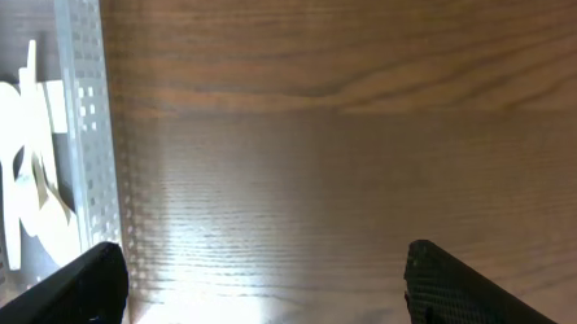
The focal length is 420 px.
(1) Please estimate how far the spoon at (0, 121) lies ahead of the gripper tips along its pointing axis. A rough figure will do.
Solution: Roughly 0.25 meters
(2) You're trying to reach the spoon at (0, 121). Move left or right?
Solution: Left
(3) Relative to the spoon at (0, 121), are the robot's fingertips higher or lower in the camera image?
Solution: Lower
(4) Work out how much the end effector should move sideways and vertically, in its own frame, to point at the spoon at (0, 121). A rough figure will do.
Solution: Left 0.22 meters / down 0.08 meters
